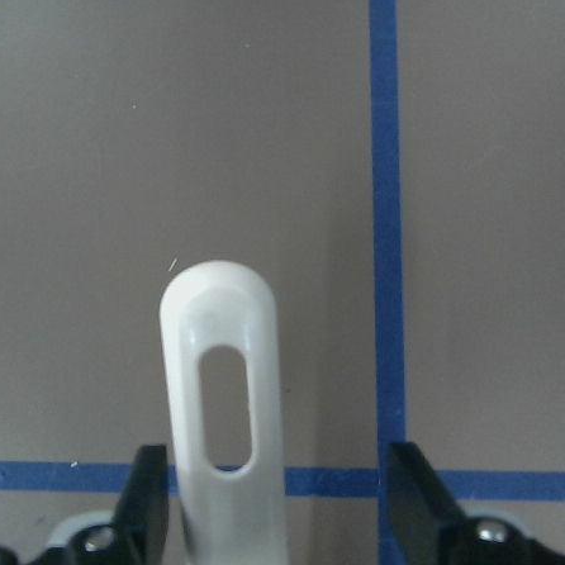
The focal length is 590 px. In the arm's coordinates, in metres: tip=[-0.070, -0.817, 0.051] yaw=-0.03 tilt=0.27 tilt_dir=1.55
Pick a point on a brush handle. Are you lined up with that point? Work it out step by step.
Brush handle: at (221, 402)
Where the gripper would land: (272, 457)
Gap right in the image ≈ -0.017 m
Gap up in the image ≈ 0.018 m
Image right, in the arm's axes = (cos(yaw), sin(yaw)) = (cos(-0.03), sin(-0.03)) = (1.000, -0.030)
Image up, in the arm's axes = (-sin(yaw), cos(yaw)) = (0.030, 1.000)
Move = gap right · image right + gap up · image up = -0.017 · (1.000, -0.030) + 0.018 · (0.030, 1.000) = (-0.016, 0.019) m
Target = tip + move = (-0.070, -0.817) + (-0.016, 0.019) = (-0.086, -0.798) m
Length of the move = √((-0.016)² + 0.019²) = 0.025 m
Lined up (within 0.02 m)? 0.025 ≥ 0.02, so no
